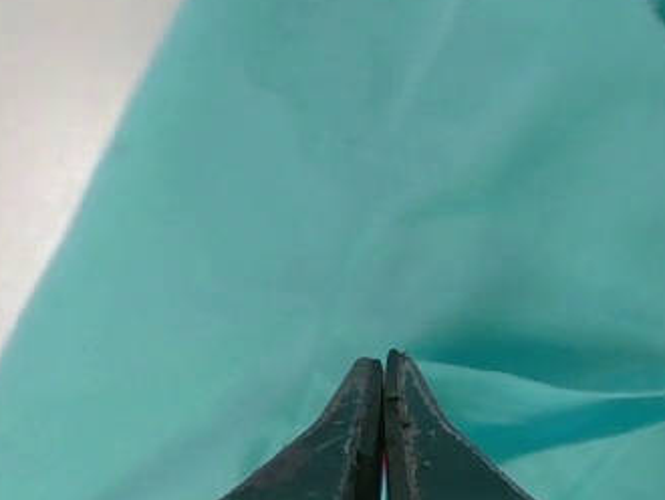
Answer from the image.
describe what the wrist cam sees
A teal-green cloth fills most of the view, with soft wrinkles and a fold toward the lower right. A pale surface shows at the upper left, and the dark gripper fingers come in from the bottom edge. The image is somewhat blurry.

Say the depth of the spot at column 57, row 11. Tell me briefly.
About 25.4 cm.

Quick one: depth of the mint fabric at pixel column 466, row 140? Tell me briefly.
23.1 cm or so.

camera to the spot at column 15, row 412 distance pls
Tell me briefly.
The depth is 27.4 cm.

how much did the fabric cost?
Can't tell its price from a photo.

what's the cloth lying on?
a pale, light-coloured surface

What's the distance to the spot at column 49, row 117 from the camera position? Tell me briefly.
The depth is 25.9 cm.

